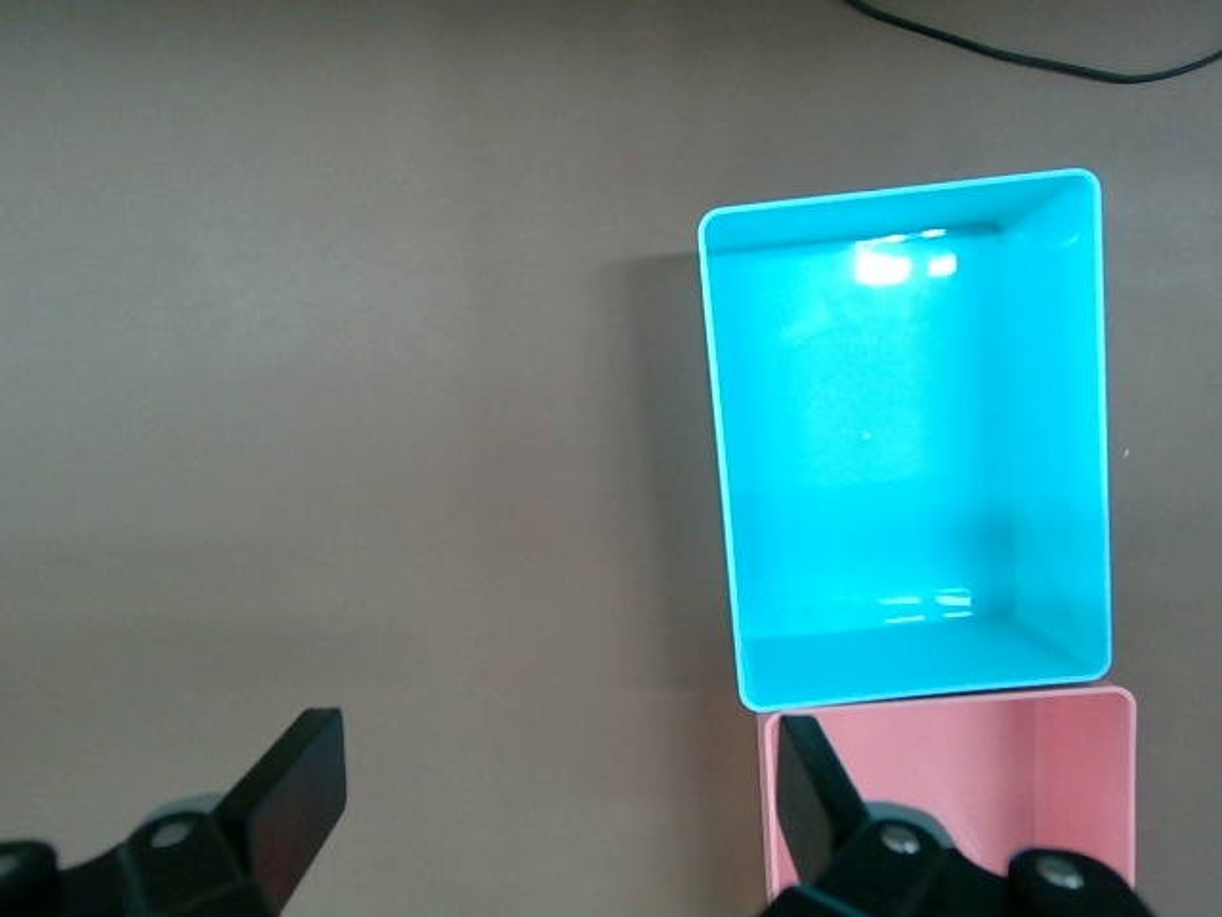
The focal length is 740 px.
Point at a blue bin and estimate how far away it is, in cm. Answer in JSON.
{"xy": [905, 335], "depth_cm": 54.8}
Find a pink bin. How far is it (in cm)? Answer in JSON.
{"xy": [1024, 768], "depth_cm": 57.9}
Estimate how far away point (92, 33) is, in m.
0.538
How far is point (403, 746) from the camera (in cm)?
59.0
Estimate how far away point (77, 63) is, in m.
0.540
